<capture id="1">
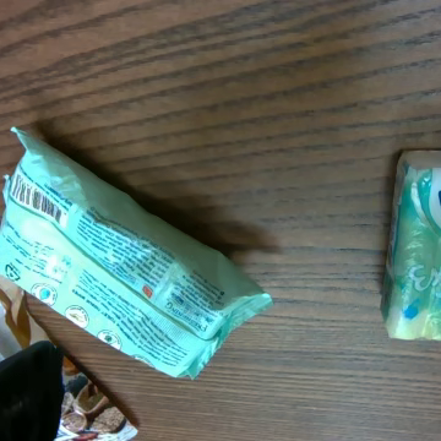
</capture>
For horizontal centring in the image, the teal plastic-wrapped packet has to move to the right.
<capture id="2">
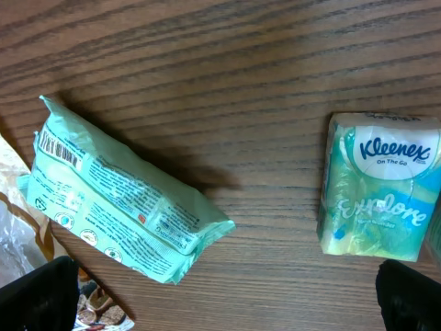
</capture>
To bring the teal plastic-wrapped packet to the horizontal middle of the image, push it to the right.
